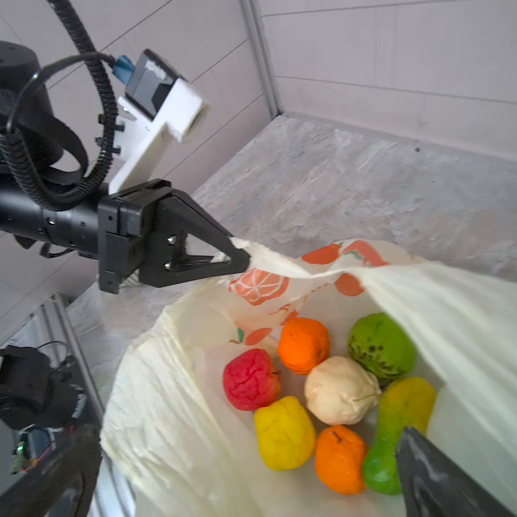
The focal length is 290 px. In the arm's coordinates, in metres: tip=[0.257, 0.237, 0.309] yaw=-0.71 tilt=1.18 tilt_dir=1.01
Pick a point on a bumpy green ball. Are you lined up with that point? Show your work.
Bumpy green ball: at (381, 347)
Where the gripper would land if it went straight down: (334, 496)
Gap right in the image ≈ 0.075 m
Gap up in the image ≈ 0.116 m
Image right, in the arm's axes = (cos(yaw), sin(yaw)) = (cos(-0.71), sin(-0.71)) = (0.758, -0.652)
Image up, in the arm's axes = (-sin(yaw), cos(yaw)) = (0.652, 0.758)
Move = gap right × image right + gap up × image up = 0.075 × (0.758, -0.652) + 0.116 × (0.652, 0.758) = (0.132, 0.039) m
Goal = tip + move = (0.257, 0.237) + (0.132, 0.039) = (0.389, 0.276) m
Distance to move = √(0.132² + 0.039²) = 0.138 m
Lined up (within 0.02 m)? 0.138 ≥ 0.02, so no
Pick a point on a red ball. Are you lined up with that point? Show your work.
Red ball: at (250, 374)
Where the gripper would land if it went straight down: (334, 496)
Gap right in the image ≈ -0.068 m
Gap up in the image ≈ 0.102 m
Image right, in the arm's axes = (cos(yaw), sin(yaw)) = (cos(-0.71), sin(-0.71)) = (0.758, -0.652)
Image up, in the arm's axes = (-sin(yaw), cos(yaw)) = (0.652, 0.758)
Move = gap right × image right + gap up × image up = -0.068 × (0.758, -0.652) + 0.102 × (0.652, 0.758) = (0.015, 0.122) m
Goal = tip + move = (0.257, 0.237) + (0.015, 0.122) = (0.272, 0.359) m
Distance to move = √(0.015² + 0.122²) = 0.123 m
Lined up (within 0.02 m)? 0.123 ≥ 0.02, so no
